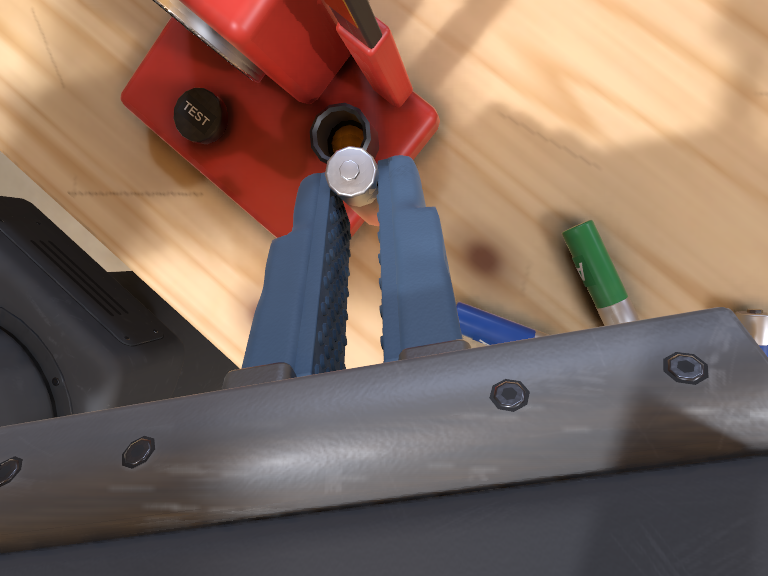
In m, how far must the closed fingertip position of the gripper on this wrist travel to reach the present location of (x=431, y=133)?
0.089

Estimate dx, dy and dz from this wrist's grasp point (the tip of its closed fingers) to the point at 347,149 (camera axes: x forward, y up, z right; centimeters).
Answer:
(-1.7, 0.9, -0.4)

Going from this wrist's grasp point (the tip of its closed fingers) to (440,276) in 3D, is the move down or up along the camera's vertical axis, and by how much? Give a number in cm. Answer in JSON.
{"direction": "down", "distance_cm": 2.6}

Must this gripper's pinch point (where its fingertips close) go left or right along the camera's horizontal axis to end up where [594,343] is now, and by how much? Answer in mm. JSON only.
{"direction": "right", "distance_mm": 33}

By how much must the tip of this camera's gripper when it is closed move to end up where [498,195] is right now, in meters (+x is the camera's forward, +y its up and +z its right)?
(0.081, 0.014, 0.059)

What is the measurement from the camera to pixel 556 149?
227mm

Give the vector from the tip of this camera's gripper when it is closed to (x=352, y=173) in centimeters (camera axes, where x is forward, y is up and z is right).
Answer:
(-1.9, 0.2, -0.2)

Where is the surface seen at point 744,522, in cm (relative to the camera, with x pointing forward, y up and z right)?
(4.7, -2.2, 3.3)

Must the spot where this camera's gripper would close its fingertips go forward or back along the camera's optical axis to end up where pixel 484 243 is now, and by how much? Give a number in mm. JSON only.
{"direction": "forward", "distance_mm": 83}

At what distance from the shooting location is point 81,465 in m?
0.070

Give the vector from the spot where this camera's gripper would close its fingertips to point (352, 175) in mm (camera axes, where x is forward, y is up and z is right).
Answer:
(-19, 1, -2)

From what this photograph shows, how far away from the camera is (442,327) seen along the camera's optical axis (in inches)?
3.57

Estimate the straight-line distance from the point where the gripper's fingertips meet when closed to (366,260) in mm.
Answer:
95

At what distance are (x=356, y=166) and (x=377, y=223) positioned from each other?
0.045 m

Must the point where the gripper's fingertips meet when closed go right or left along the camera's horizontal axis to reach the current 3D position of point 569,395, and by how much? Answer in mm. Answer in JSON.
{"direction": "right", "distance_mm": 28}

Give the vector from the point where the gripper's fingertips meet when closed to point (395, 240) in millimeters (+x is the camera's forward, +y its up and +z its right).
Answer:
(-39, -18, 9)

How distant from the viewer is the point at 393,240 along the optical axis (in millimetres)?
114

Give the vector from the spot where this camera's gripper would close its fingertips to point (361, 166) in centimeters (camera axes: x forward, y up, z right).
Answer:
(-1.8, 0.4, 0.0)
